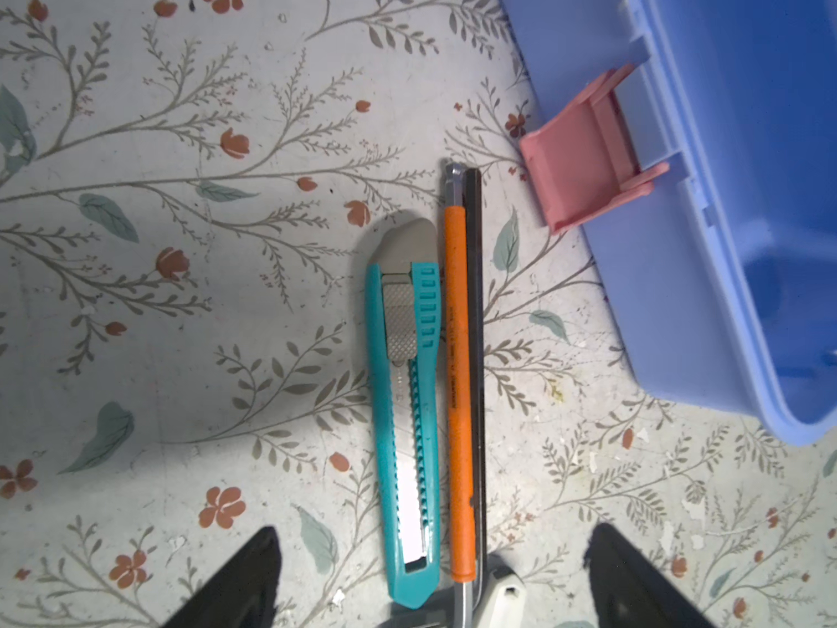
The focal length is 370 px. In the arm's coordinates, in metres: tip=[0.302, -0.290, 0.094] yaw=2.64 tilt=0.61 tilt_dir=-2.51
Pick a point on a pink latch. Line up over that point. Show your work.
Pink latch: pixel (579, 156)
Spot straight below the gripper: (385, 473)
Offset right in the image ≈ 0.086 m
Offset up in the image ≈ 0.133 m
Image right, in the arm's axes = (cos(yaw), sin(yaw)) = (cos(2.64), sin(2.64)) = (-0.877, 0.481)
Image up, in the arm's axes = (-sin(yaw), cos(yaw)) = (-0.481, -0.877)
Move = offset right × image right + offset up × image up = 0.086 × (-0.877, 0.481) + 0.133 × (-0.481, -0.877) = (-0.139, -0.075) m
Goal = tip + move = (0.302, -0.290) + (-0.139, -0.075) = (0.163, -0.365) m
Length of the move = √((-0.139)² + (-0.075)²) = 0.158 m
Already lined up (within 0.02 m)? 0.158 ≥ 0.02, so no
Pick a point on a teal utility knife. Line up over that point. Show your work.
Teal utility knife: pixel (402, 269)
Spot straight below the gripper: (385, 473)
Offset right in the image ≈ 0.006 m
Offset up in the image ≈ 0.082 m
Image right, in the arm's axes = (cos(yaw), sin(yaw)) = (cos(2.64), sin(2.64)) = (-0.877, 0.481)
Image up, in the arm's axes = (-sin(yaw), cos(yaw)) = (-0.481, -0.877)
Move = offset right × image right + offset up × image up = 0.006 × (-0.877, 0.481) + 0.082 × (-0.481, -0.877) = (-0.045, -0.069) m
Goal = tip + move = (0.302, -0.290) + (-0.045, -0.069) = (0.257, -0.359) m
Length of the move = √((-0.045)² + (-0.069)²) = 0.082 m
Already lined up (within 0.02 m)? 0.082 ≥ 0.02, so no
